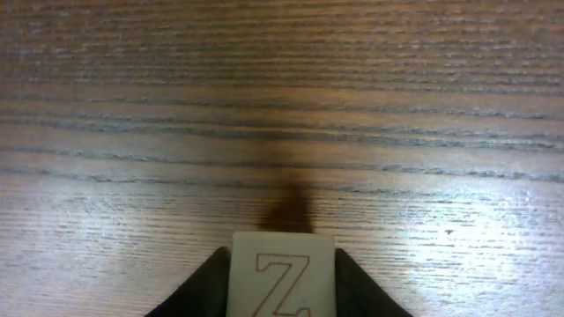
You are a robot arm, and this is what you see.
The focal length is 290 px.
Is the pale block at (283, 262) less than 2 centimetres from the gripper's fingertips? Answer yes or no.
Yes.
